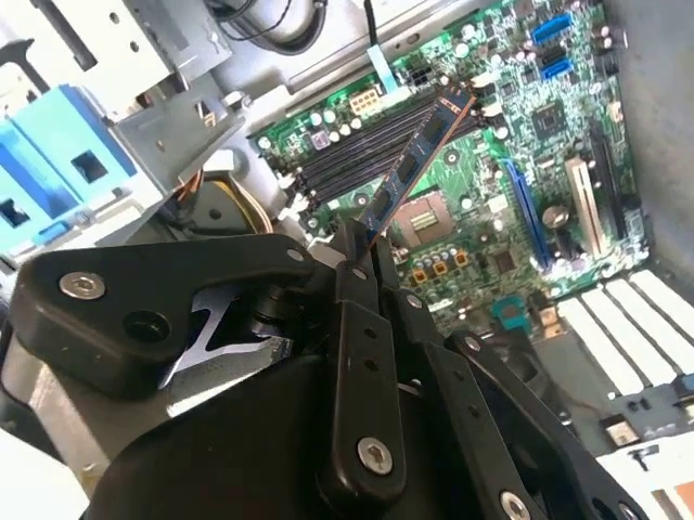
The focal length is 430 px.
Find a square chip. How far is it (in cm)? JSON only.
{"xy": [550, 118], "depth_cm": 30.4}
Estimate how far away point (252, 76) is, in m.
0.31
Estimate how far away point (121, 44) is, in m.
0.15
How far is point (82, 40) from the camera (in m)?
0.15
